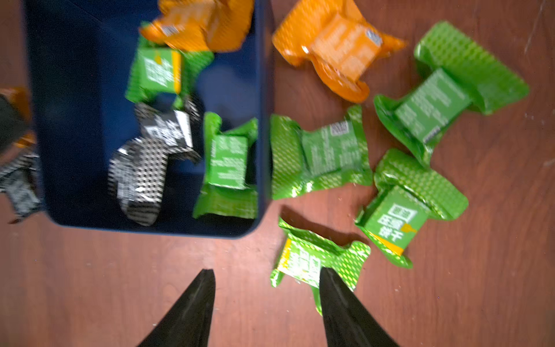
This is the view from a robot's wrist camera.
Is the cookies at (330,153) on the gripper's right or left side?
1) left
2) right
2) right

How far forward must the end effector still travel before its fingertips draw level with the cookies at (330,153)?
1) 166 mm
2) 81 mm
2) 81 mm

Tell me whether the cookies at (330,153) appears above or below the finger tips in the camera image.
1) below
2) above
2) above

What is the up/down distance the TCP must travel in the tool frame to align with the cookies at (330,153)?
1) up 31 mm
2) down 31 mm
1) up 31 mm

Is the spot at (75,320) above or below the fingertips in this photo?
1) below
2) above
1) below

